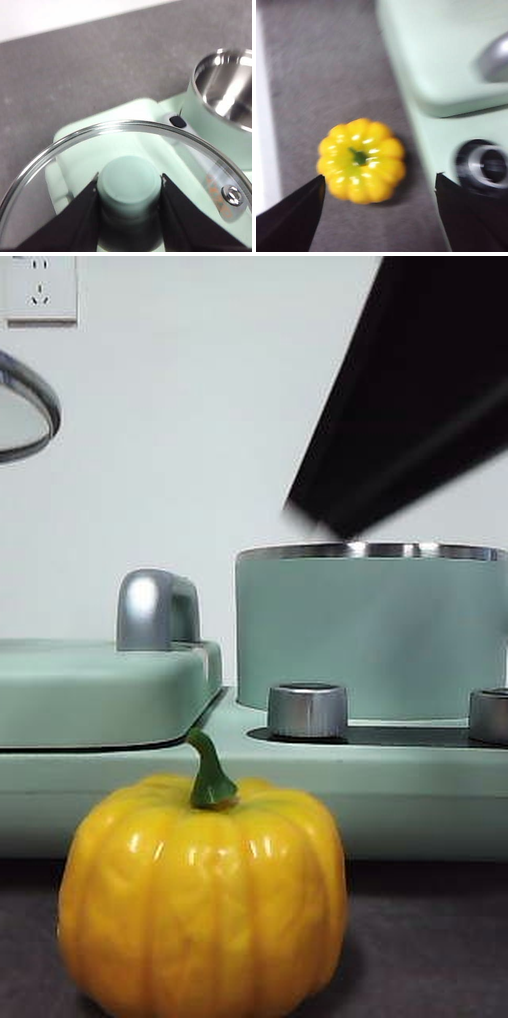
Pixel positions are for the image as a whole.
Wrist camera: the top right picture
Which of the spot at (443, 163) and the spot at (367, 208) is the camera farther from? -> The spot at (367, 208)
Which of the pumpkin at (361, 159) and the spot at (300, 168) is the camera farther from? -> The spot at (300, 168)
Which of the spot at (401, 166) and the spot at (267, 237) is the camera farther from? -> The spot at (401, 166)
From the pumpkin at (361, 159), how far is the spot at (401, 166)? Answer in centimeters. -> Roughly 3.8 cm
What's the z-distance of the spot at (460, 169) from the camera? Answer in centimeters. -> Roughly 19.5 cm
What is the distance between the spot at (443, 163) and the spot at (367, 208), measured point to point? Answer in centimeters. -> Roughly 9.3 cm
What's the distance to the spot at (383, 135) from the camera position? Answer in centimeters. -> Roughly 22.2 cm
